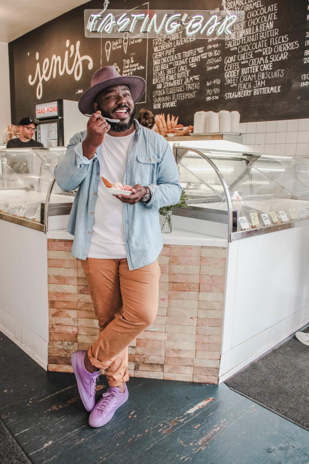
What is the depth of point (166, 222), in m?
2.531
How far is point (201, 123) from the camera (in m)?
4.465
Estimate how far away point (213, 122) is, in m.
4.320
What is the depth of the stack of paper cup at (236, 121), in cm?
430.5
